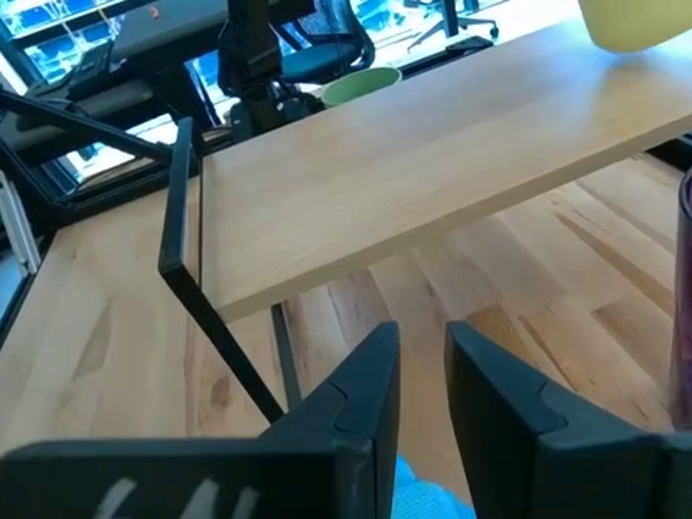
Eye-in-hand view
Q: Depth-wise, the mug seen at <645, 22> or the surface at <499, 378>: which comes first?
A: The surface at <499, 378>
